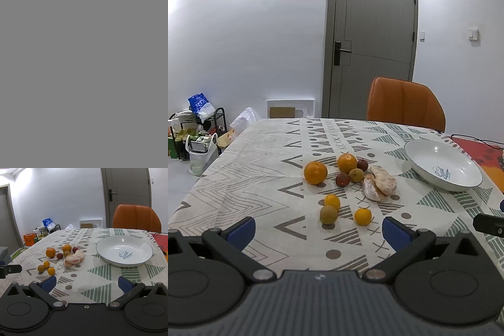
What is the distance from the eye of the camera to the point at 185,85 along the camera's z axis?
55.46 inches

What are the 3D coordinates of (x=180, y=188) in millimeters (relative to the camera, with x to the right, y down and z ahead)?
(-1357, 172, 1273)

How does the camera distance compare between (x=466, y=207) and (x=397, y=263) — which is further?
(x=466, y=207)

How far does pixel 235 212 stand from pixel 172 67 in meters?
2.174

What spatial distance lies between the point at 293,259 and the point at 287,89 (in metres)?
1.725

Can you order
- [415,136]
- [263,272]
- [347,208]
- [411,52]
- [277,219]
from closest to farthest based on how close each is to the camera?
1. [263,272]
2. [277,219]
3. [347,208]
4. [415,136]
5. [411,52]

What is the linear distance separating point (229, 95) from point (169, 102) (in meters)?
0.802

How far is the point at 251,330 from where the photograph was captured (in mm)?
31

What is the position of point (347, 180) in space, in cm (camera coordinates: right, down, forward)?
(2.0, 2.1, 33.4)

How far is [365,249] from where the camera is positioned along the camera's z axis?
0.743ft

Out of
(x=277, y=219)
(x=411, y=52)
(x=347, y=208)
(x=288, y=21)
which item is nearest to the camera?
(x=277, y=219)

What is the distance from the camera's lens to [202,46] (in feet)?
4.100

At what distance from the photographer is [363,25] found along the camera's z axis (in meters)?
1.403

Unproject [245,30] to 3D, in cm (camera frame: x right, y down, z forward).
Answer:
(-78.7, -126.6, 128.3)

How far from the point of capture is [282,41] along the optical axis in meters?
1.407

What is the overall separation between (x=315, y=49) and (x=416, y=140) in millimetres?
1481

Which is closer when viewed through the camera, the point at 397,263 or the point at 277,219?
the point at 397,263

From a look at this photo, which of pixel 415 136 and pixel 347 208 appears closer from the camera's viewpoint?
pixel 347 208

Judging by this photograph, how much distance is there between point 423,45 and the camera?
4.569 ft

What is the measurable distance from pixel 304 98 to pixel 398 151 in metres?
1.458

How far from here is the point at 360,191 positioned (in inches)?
13.05

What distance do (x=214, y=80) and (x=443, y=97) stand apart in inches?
81.02

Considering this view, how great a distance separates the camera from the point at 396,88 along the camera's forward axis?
884 mm
